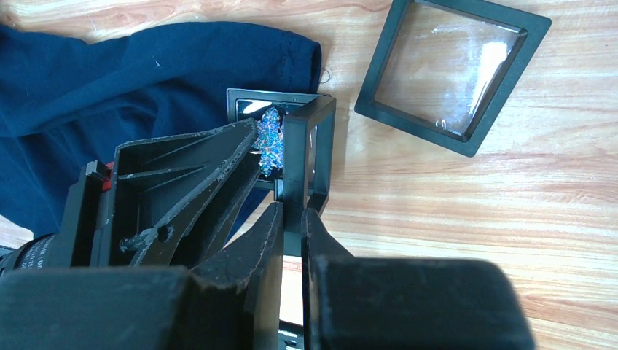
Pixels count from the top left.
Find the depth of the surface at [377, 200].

21.2 cm.

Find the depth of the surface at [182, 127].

23.6 cm.

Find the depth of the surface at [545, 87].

15.7 cm.

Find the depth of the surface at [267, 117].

20.3 cm.

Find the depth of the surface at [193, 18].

21.7 cm.

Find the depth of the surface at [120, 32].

24.4 cm.

